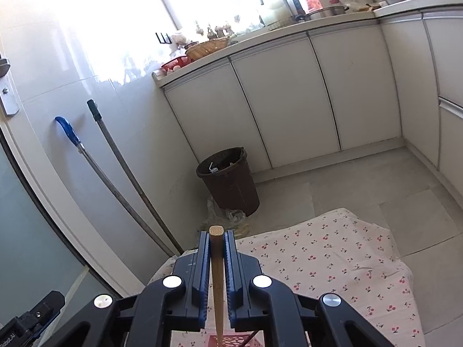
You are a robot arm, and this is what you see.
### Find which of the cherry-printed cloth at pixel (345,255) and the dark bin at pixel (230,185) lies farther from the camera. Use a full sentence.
Of the cherry-printed cloth at pixel (345,255) and the dark bin at pixel (230,185), the camera is farther from the dark bin.

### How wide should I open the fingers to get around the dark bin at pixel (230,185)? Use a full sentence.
The dark bin at pixel (230,185) has a width of 21.4 centimetres.

